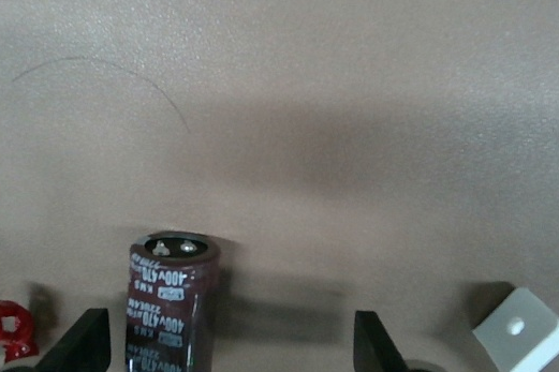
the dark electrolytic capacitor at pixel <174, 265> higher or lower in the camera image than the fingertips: higher
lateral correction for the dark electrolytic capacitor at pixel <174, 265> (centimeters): left by 1.5
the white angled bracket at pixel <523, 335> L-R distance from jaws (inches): right by 3.8
